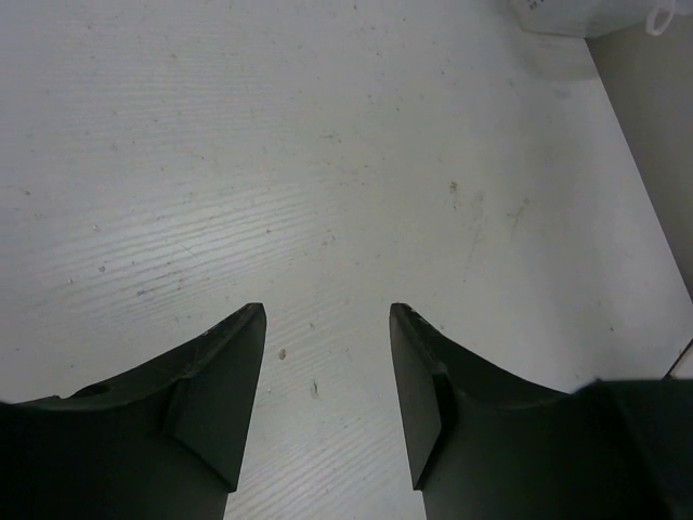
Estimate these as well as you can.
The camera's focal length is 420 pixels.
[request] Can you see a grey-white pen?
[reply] No
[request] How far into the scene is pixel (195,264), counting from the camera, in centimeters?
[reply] 21.6 centimeters
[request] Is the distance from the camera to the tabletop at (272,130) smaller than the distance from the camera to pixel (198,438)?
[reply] No
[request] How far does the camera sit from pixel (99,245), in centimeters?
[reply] 19.4 centimeters
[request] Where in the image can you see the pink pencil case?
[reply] Pink pencil case not found
